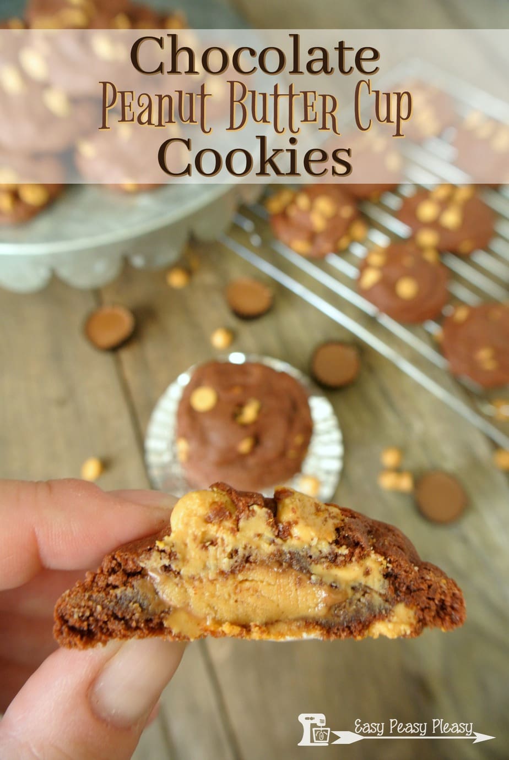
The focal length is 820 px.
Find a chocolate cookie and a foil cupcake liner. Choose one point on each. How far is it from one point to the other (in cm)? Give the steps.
Chocolate cookie: at (242, 426), depth ≈ 36.7 cm
Foil cupcake liner: at (312, 464), depth ≈ 40.4 cm
Offset across the image ≈ 4.0 cm
Depth offset = 40.4 - 36.7 = 3.7 cm
Total distance = √(offset across the image² + depth offset²) = √(4.0² + 3.7²) = 5.4 cm
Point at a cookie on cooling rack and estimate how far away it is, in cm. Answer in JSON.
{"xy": [315, 219], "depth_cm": 43.8}
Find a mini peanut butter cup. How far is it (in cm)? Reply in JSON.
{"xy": [440, 497], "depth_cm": 40.0}
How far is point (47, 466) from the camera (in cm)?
41.4
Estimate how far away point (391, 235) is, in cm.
45.9
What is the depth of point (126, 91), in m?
0.38
